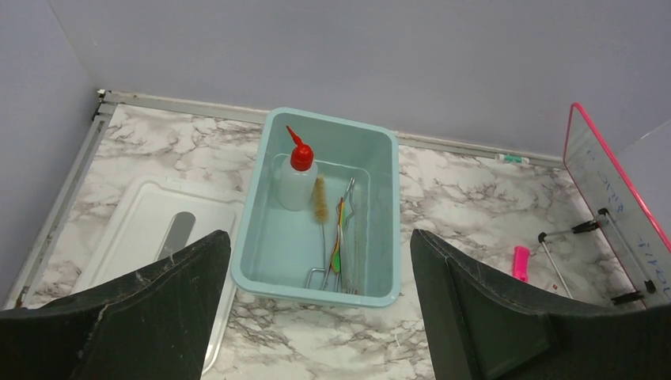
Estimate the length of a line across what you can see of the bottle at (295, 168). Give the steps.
Real size ≈ 5.7 cm
Edges: (281, 167), (317, 172)
Size in the image = sqrt((317 - 281)^2 + (172 - 167)^2) = 36 px
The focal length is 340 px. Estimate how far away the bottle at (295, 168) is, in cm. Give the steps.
Distance from the camera = focal length * real size / size in the image = 340 * 5.7 / 36 = 53.8 cm
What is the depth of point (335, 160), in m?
0.629
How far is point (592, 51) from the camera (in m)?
0.587
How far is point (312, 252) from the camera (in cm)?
58.3
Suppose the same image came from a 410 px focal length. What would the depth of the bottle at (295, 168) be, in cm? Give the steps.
Distance from the camera = focal length * real size / size in the image = 410 * 5.7 / 36 = 64.9 cm
